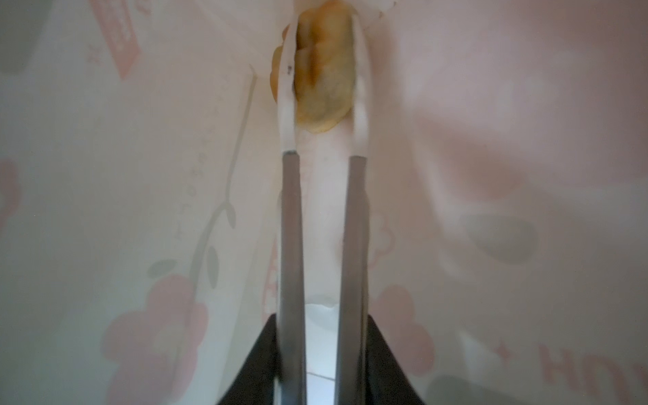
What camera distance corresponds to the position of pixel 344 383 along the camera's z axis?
77 mm

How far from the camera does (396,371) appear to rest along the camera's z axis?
0.065m

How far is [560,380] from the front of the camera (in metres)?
0.107

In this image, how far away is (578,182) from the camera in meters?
0.104

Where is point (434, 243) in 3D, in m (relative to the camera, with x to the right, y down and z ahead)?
(0.068, 0.024, 0.142)

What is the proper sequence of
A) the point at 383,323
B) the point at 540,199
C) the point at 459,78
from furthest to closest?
the point at 383,323 → the point at 459,78 → the point at 540,199

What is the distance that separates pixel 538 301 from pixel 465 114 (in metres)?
0.097

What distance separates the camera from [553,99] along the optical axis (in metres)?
0.109

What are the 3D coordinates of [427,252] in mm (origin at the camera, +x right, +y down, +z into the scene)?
(65, 29, 145)

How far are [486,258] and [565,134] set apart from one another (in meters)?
0.066

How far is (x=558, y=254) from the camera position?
10.8 centimetres

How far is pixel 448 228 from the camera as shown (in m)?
0.137

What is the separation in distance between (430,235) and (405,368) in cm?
8.3

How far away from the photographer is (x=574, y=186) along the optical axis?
0.105 meters

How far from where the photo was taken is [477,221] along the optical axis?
0.127 meters

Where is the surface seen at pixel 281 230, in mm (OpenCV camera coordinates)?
(-17, 10, 91)

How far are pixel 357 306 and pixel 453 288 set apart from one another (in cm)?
8.2

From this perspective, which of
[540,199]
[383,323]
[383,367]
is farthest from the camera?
[383,323]

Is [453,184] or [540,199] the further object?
[453,184]

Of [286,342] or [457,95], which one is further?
[457,95]

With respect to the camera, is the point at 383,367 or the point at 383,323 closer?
the point at 383,367

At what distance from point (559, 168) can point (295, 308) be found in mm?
133

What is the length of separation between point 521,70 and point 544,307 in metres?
0.111
